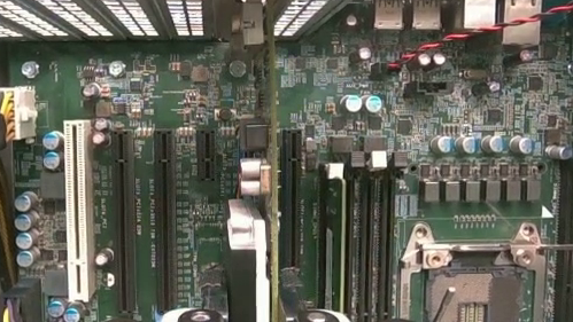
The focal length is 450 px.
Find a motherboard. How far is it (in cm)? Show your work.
Location: (419, 181)
Endpoints: (14, 160), (558, 194)
Size in the image = √((558 - 14)² + (194 - 160)²) = 545 px
Physical size ≈ 27.5 cm
Depth = focal length × physical size / size in the image = 450 × 27.5 / 545 = 22.7 cm
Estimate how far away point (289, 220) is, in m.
0.223
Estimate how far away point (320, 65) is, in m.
0.222
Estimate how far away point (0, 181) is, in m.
0.205
